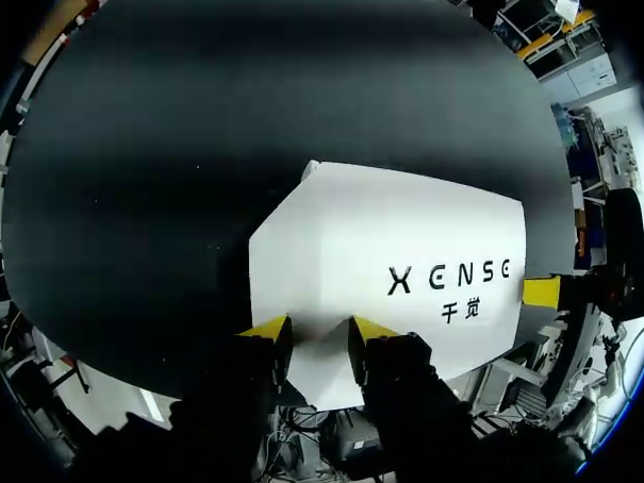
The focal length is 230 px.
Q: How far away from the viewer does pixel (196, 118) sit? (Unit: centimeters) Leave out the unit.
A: 12.7
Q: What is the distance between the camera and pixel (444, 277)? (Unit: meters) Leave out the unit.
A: 0.114
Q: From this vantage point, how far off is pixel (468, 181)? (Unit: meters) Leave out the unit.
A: 0.176
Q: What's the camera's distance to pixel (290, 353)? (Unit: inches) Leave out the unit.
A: 3.9
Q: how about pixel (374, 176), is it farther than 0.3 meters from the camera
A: no
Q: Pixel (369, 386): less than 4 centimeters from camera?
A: no
